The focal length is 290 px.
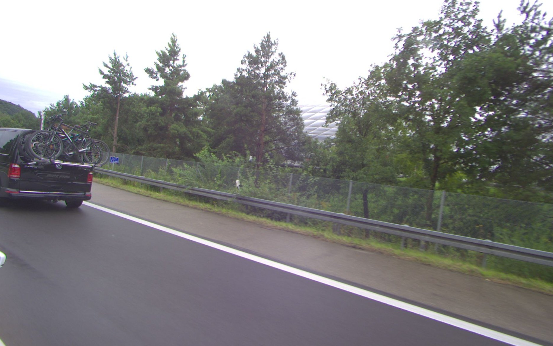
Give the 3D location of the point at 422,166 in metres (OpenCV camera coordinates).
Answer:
(7.81, -0.33, 15.56)

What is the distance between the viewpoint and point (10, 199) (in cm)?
650

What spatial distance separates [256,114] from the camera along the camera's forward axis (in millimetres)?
16615

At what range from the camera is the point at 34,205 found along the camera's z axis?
20.9ft

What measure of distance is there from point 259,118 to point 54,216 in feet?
40.5

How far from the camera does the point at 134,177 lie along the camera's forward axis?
16.5 metres

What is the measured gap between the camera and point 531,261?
6646 mm

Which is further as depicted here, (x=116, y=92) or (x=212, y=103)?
(x=116, y=92)

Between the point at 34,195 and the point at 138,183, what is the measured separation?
12.0 meters

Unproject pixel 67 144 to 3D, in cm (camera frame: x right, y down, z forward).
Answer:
(-454, -59, 645)

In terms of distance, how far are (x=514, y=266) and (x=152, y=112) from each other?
865 inches

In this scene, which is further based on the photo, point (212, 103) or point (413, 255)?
point (212, 103)

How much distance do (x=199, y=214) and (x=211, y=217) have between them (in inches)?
25.0

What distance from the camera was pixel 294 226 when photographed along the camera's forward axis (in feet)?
32.7

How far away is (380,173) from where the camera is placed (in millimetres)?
16163

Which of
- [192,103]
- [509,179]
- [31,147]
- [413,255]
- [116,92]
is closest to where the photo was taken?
[31,147]

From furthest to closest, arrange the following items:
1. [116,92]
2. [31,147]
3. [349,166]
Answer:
[116,92]
[349,166]
[31,147]

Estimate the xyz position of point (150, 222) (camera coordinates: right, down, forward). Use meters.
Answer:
(-3.36, 1.28, 7.82)

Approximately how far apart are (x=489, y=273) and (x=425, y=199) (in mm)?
8285

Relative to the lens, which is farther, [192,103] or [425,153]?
[192,103]

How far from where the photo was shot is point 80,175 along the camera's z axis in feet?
23.3

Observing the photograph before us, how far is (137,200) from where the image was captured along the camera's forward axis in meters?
12.1

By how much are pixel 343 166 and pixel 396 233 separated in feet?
37.1
